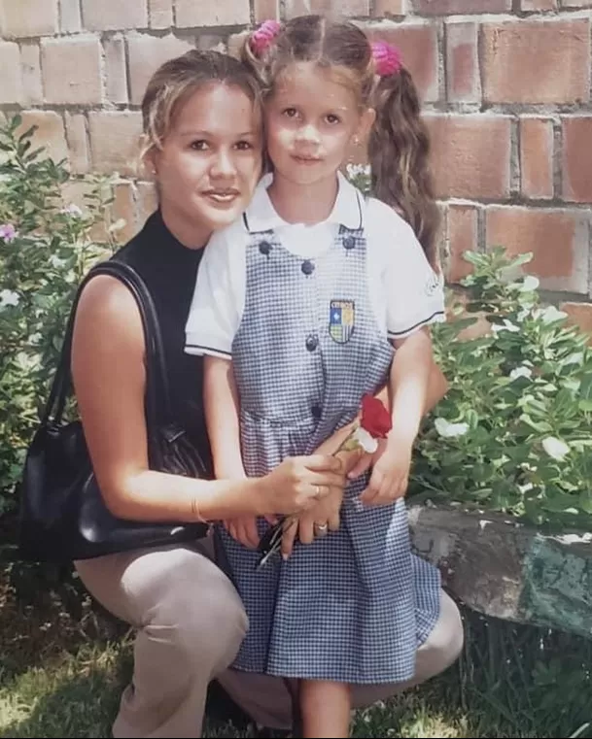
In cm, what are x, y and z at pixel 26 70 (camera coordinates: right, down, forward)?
(-70, -78, 328)

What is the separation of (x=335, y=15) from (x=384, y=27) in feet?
0.40

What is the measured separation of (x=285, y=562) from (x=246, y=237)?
500mm

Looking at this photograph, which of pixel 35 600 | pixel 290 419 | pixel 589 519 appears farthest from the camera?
pixel 35 600

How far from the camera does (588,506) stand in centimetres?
215

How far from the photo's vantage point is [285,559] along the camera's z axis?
75.2 inches

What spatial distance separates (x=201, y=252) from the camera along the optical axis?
1968 mm

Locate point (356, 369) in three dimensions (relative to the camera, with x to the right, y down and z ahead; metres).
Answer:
(0.09, 0.00, 1.88)

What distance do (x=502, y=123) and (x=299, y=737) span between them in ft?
4.44

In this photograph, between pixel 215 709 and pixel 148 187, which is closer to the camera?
pixel 215 709

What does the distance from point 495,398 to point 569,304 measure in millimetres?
408

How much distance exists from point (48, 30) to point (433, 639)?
6.41 ft

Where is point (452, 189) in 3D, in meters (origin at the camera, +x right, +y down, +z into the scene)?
(0.34, -0.39, 2.70)

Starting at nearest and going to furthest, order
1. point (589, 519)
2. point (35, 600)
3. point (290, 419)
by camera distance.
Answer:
point (290, 419) → point (589, 519) → point (35, 600)

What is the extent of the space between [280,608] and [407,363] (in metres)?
0.42

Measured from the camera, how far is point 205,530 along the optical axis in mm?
2053

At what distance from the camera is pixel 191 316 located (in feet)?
6.07

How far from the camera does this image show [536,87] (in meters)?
2.56

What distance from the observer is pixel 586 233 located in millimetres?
2592

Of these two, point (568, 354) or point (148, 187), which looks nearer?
point (568, 354)

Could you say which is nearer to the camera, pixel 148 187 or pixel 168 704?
pixel 168 704

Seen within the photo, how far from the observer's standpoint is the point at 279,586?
194 cm

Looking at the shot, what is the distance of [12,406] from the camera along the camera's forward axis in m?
2.72
